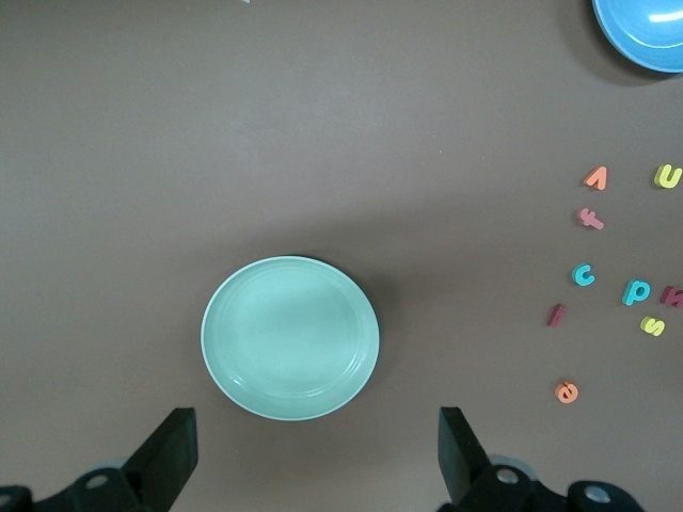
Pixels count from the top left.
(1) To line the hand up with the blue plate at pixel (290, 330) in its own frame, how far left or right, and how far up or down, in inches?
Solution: 2.1 in left, 1.8 in down
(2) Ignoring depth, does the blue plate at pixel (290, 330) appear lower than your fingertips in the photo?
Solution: no
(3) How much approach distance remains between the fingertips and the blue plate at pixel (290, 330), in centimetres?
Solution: 31.1 cm
